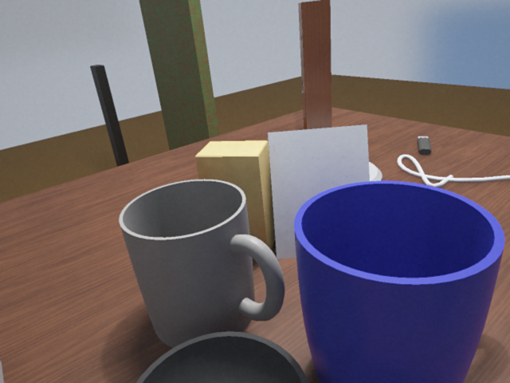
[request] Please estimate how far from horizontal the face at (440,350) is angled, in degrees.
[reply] 88 deg.
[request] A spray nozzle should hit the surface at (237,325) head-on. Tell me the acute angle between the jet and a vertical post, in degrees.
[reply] 86 deg.
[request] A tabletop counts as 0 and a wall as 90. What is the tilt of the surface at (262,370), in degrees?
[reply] 57 deg.
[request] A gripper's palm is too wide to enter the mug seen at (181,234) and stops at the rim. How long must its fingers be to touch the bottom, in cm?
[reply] 7.3 cm.
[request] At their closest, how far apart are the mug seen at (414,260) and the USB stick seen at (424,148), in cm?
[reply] 27.1 cm.
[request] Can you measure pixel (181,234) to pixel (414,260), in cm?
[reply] 15.0 cm.
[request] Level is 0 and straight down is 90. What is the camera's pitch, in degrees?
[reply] 25 deg.
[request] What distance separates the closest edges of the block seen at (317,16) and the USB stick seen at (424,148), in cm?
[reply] 10.5 cm.
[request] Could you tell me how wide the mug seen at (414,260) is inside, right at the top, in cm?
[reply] 7.5 cm.
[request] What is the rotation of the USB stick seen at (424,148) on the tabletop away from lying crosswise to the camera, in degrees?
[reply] 72 deg.
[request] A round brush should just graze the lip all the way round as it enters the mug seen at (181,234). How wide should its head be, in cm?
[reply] 6.9 cm.
